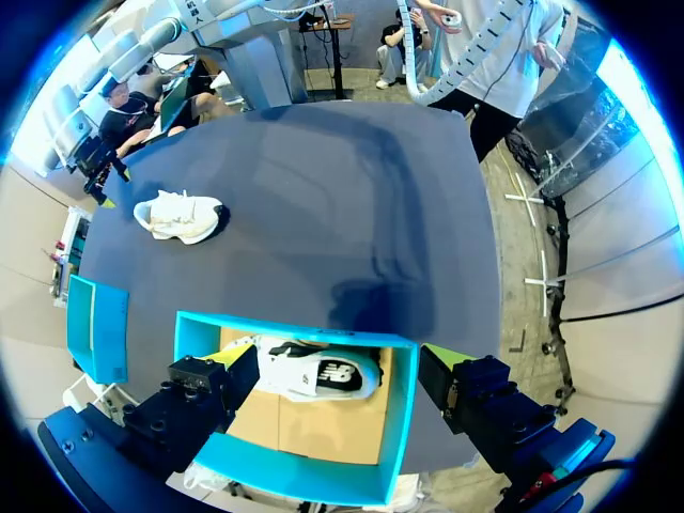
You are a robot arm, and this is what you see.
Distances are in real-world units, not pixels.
(1) how far between point (339, 195) and point (428, 138)
Solution: 304 mm
(2) How far do you reckon point (207, 280) is from point (226, 371)?
Solution: 461 mm
(3) What is the distance between the camera and point (339, 195)?
Solution: 482 mm
(4) What's the depth to point (404, 429)?
Solution: 233 mm
(5) If I'm looking through this camera, how far away is point (155, 204)?
Solution: 410 mm
(6) need distance point (404, 429) to point (407, 384)
Solution: 68 mm
(7) Determine whether point (407, 384) is positioned farther from the camera than point (428, 138). (Y/N)
Solution: N
(8) Can you tell how far point (207, 280) is from the camera?
Solution: 457 mm
